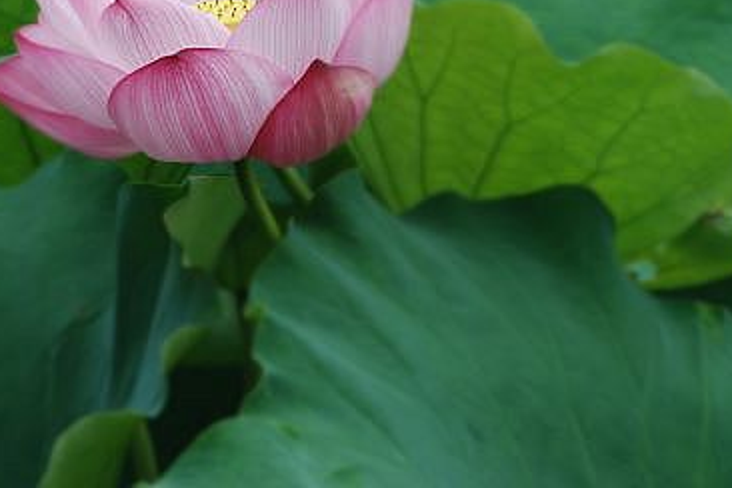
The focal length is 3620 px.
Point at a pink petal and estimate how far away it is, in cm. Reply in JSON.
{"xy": [199, 105], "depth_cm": 160.9}
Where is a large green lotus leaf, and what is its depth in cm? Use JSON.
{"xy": [671, 17], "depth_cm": 191.4}
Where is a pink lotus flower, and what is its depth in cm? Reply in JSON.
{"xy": [215, 31], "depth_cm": 162.7}
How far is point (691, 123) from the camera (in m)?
1.79
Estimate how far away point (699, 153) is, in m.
1.80
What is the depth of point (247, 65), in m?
1.60
